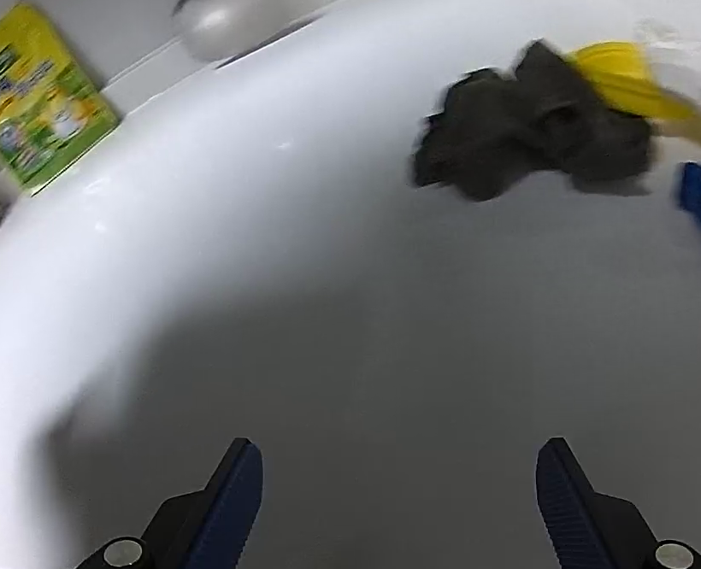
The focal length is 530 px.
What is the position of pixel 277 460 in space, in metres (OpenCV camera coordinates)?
(-0.029, 0.066, 0.190)

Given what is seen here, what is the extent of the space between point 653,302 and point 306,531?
0.151 metres

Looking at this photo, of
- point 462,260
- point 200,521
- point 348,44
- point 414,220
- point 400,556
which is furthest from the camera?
point 348,44

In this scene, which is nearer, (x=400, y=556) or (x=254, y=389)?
(x=400, y=556)

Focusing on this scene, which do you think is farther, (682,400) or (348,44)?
(348,44)

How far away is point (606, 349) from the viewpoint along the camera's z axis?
0.544ft

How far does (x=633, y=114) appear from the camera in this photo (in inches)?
8.15

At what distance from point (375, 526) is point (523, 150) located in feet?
0.531

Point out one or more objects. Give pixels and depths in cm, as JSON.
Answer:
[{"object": "dark grey rag", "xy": [525, 123], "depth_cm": 20.3}, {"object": "yellow scrap", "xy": [623, 76], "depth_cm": 20.3}, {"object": "white counter", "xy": [311, 277], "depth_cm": 24.2}]

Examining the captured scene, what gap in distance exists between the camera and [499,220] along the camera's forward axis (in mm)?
220

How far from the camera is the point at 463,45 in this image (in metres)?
0.328

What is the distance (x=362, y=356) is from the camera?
8.04 inches

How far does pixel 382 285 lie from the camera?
223 millimetres

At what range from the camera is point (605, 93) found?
21.2 centimetres

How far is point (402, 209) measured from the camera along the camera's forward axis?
0.247m

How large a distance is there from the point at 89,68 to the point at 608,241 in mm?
505

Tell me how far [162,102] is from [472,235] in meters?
0.384

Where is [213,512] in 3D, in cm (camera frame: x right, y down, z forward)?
(-2.6, 4.1, 8.7)
